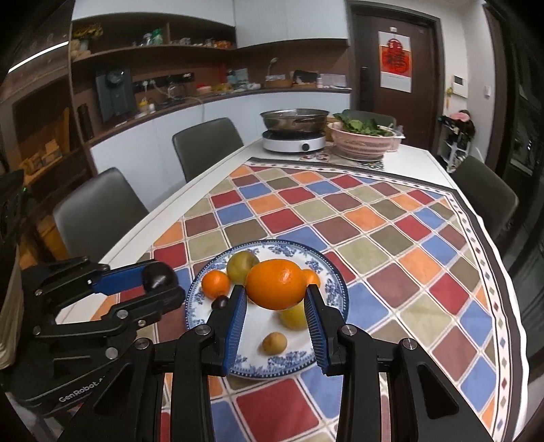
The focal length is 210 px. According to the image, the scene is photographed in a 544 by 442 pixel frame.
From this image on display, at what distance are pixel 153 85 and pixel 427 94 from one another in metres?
2.501

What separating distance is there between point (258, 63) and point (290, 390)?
2.441 metres

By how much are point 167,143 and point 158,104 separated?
55.7 centimetres

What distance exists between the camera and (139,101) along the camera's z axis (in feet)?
3.345

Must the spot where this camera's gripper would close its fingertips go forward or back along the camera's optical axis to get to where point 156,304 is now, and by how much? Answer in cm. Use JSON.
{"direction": "back", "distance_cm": 2.0}

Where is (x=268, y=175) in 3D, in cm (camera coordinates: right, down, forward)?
(-1.9, -16.8, 58.9)

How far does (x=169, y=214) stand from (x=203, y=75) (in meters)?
1.846

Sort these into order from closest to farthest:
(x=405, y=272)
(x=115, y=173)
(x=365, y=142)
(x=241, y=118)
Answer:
(x=405, y=272), (x=365, y=142), (x=115, y=173), (x=241, y=118)

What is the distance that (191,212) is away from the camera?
0.469 m

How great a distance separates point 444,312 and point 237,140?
1.043 meters

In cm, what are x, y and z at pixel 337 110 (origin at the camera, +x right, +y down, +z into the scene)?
(53.5, -107.1, 152.9)

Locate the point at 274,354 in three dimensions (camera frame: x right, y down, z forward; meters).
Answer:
(0.000, 0.133, 0.205)

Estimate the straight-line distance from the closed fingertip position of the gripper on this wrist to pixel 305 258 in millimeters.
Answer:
193

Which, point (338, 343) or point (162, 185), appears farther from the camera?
point (162, 185)

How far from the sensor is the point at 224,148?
90.5 centimetres

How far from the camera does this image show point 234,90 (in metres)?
1.669

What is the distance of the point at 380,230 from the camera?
1.214 ft

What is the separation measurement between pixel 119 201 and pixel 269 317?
2.571 feet

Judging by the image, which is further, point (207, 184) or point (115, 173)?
point (115, 173)

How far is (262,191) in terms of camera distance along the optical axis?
0.515 meters

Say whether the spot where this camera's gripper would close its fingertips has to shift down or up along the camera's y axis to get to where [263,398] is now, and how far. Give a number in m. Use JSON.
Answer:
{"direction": "down", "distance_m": 0.139}

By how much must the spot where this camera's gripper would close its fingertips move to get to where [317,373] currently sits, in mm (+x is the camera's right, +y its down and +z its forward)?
(46, 117, 63)

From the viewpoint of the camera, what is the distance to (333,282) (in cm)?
27.5

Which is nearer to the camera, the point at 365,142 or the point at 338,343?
the point at 338,343

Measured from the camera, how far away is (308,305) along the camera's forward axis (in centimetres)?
10.5

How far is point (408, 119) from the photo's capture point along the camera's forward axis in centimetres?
163.2

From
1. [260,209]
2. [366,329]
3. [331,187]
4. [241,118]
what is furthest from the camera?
[241,118]
